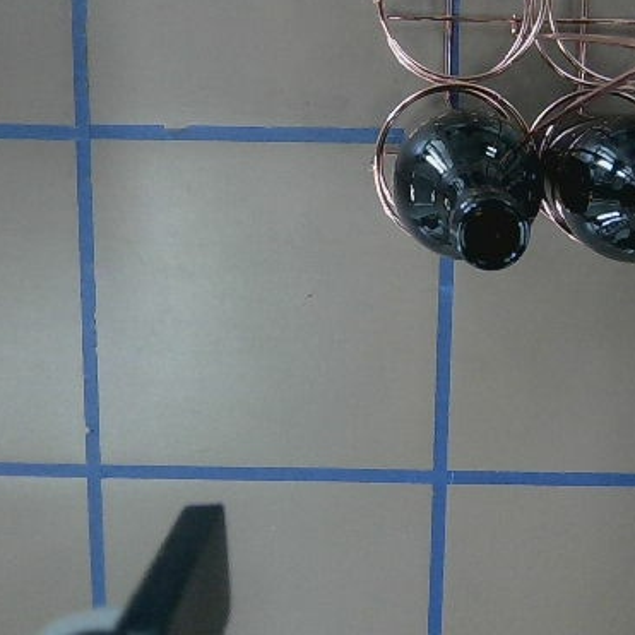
The approach-axis offset between the TCP and the wine bottle at column 466, row 172 is 0.197 meters.
Getting the TCP in line with the wine bottle at column 466, row 172 takes 0.015 meters to the right and 0.059 meters up.
